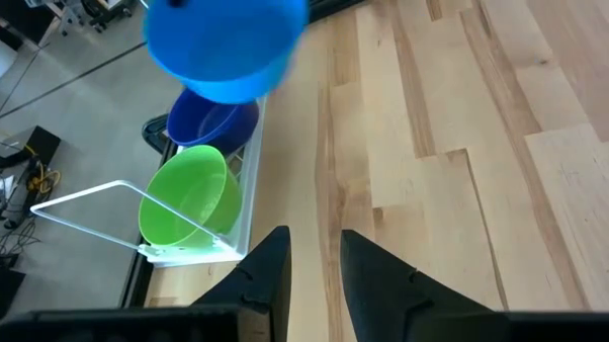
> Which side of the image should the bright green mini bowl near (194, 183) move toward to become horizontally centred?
right
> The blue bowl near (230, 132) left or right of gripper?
left
